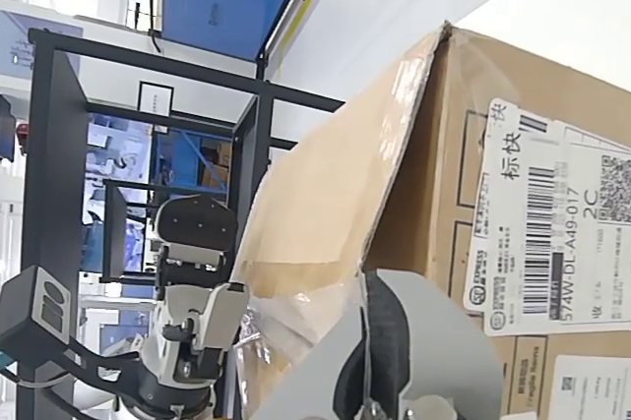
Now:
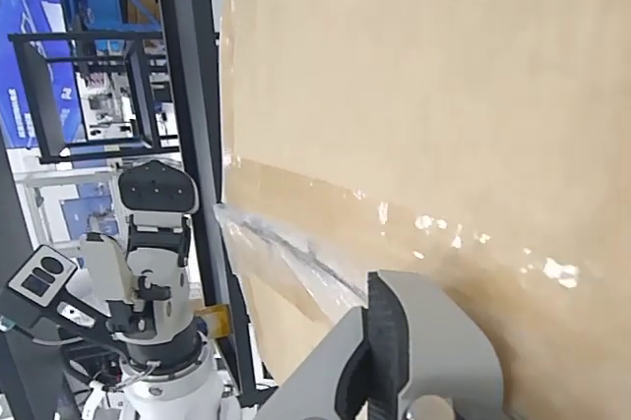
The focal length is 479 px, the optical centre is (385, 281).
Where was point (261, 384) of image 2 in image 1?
out of view
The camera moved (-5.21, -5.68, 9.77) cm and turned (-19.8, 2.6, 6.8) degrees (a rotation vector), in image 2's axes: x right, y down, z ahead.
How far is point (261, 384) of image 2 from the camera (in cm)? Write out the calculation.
Same point in image 1: out of view, so can't triangulate
Estimated depth: about 81.7 cm
